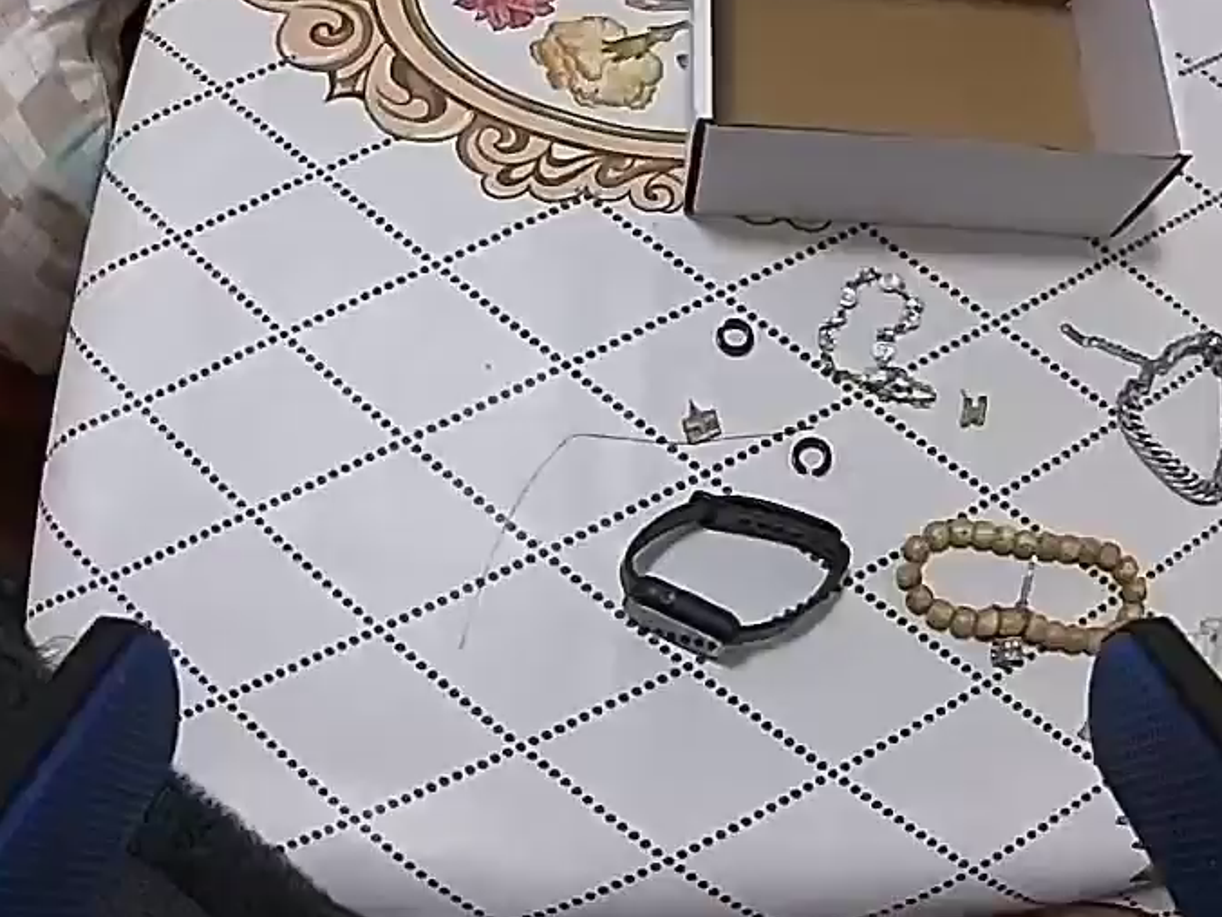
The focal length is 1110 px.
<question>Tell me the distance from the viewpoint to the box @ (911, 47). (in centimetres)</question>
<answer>Around 44.8 centimetres.</answer>
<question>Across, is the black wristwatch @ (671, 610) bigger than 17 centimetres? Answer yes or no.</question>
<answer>No</answer>
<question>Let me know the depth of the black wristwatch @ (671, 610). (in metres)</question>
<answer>It's 0.361 metres away.</answer>
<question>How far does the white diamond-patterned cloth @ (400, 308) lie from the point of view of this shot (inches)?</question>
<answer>The camera is 16.0 inches from the white diamond-patterned cloth @ (400, 308).</answer>
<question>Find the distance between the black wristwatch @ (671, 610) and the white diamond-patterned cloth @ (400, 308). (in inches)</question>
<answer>approx 5.8 inches</answer>
